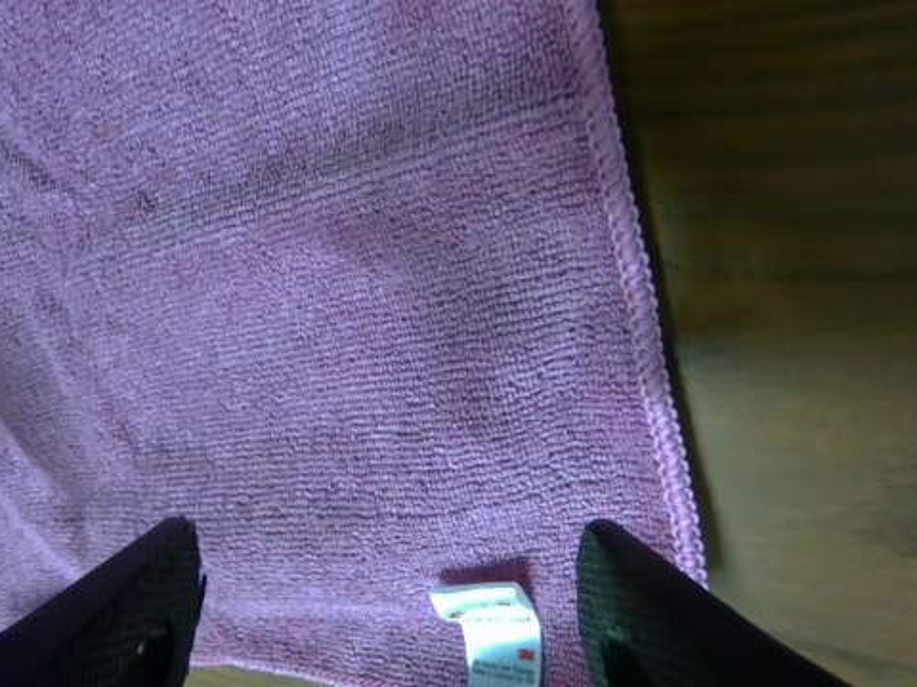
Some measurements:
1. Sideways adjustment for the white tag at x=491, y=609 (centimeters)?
right 2.6 cm
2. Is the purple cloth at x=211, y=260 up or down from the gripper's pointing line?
up
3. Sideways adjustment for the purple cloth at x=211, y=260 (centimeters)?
left 4.1 cm
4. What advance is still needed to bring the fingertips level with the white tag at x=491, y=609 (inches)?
1.4 in
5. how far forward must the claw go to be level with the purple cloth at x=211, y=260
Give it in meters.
0.071 m
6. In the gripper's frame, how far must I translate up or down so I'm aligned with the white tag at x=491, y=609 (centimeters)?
down 4.9 cm
